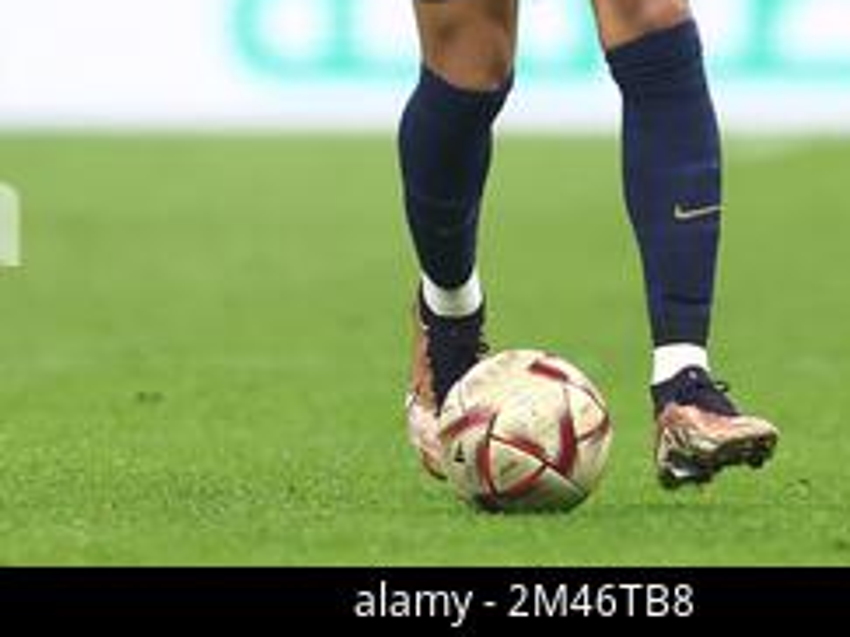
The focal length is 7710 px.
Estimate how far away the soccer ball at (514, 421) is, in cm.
1336.7
